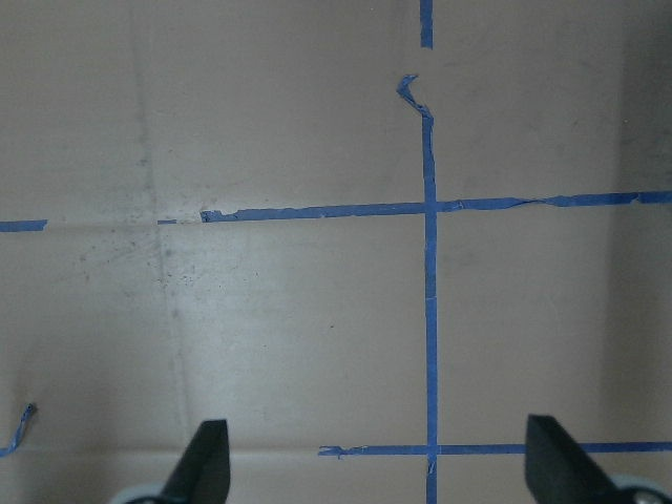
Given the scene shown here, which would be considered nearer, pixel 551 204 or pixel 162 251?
pixel 551 204

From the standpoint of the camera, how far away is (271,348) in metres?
0.469

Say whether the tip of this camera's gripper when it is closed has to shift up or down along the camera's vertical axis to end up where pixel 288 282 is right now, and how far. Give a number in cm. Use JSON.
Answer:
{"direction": "up", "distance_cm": 2.8}

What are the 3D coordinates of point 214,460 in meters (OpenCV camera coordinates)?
(-0.034, 0.056, 0.129)

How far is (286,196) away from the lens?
440mm

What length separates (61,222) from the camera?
1.498ft

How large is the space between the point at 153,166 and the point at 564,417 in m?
0.453

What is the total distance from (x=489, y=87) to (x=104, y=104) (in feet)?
1.111

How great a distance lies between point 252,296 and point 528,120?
293 millimetres

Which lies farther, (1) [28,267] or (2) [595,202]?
(1) [28,267]

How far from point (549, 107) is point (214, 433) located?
0.389 meters

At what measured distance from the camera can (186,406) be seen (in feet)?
1.597

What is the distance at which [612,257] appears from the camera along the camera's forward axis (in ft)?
1.426

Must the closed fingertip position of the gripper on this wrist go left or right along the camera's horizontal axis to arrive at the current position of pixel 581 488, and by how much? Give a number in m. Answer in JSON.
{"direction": "right", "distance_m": 0.044}

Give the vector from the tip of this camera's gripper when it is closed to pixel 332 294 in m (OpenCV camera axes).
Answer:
(-0.020, -0.017, 0.296)

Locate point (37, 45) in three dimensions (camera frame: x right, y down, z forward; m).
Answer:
(-0.270, -0.180, 0.426)

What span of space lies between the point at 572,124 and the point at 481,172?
0.085m

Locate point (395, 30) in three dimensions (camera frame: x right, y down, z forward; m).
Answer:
(0.044, -0.183, 0.408)

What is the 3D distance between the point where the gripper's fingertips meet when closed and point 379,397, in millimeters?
326

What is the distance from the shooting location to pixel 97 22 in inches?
16.51

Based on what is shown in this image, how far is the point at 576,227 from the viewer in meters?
0.431

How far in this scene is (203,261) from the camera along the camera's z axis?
1.497 ft

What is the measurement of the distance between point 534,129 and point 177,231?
0.332 meters

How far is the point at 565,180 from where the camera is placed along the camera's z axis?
0.424 metres

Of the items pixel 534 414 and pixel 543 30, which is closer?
pixel 543 30
